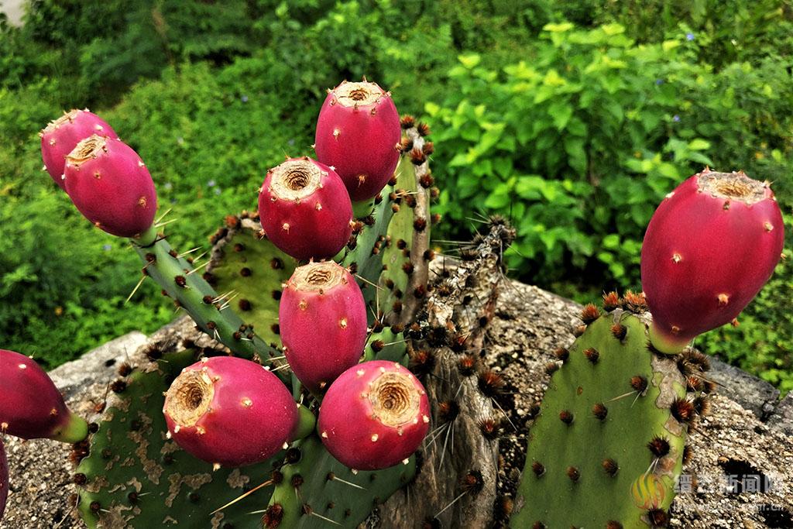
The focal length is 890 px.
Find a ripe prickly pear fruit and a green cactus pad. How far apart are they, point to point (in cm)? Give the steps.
Ripe prickly pear fruit: pixel (708, 255), depth ≈ 30.1 cm
Green cactus pad: pixel (398, 243), depth ≈ 43.4 cm
Offset in the image plane ≈ 10.5 cm
Depth offset = 43.4 − 30.1 = 13.3 cm
Distance = √(offset in the image plane² + depth offset²) = √(10.5² + 13.3²) = 16.9 cm
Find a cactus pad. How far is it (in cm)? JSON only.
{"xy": [252, 275], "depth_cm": 48.1}
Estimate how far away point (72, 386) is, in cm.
57.8
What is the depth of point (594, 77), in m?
0.706
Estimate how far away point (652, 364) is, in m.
0.341
